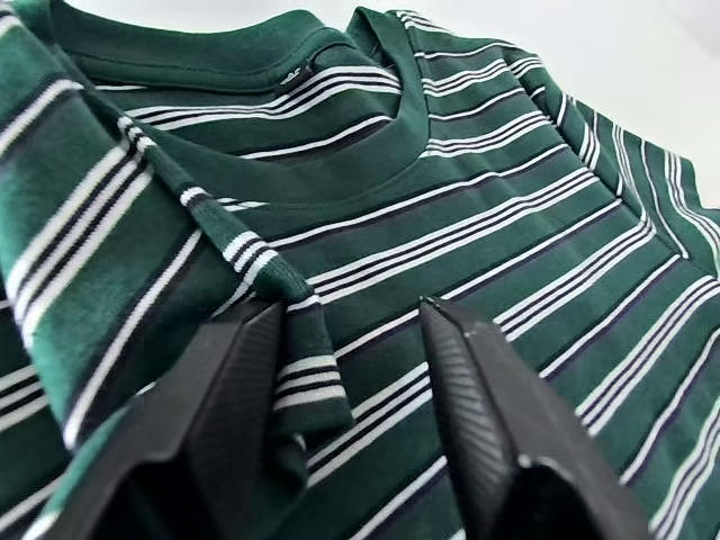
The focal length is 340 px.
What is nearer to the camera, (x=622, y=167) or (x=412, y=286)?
(x=412, y=286)

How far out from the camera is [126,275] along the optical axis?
0.272ft

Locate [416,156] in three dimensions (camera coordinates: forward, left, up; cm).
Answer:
(15.5, -2.5, 6.0)

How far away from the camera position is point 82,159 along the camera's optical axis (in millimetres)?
85

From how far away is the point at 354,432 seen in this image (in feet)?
0.34

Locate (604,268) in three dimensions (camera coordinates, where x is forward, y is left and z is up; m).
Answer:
(0.173, -0.123, 0.011)

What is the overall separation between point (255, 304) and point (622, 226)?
210mm

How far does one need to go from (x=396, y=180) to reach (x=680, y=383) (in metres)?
0.16

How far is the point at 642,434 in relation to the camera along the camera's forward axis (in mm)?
142

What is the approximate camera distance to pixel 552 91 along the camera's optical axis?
0.690 ft

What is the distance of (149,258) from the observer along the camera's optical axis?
87mm

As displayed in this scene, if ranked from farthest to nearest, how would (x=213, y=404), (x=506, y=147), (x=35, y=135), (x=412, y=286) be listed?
(x=506, y=147)
(x=412, y=286)
(x=35, y=135)
(x=213, y=404)

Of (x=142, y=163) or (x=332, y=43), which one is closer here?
(x=142, y=163)

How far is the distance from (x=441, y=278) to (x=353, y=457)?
74mm

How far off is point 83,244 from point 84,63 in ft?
0.25

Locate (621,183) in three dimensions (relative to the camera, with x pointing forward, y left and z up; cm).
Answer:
(20.9, -15.8, 6.4)

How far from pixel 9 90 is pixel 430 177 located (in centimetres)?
13.9

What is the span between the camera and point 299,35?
0.15 m

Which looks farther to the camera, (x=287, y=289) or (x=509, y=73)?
(x=509, y=73)

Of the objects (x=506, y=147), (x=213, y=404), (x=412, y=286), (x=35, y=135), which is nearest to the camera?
(x=213, y=404)

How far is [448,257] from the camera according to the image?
14.3 cm

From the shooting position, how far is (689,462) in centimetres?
14.5
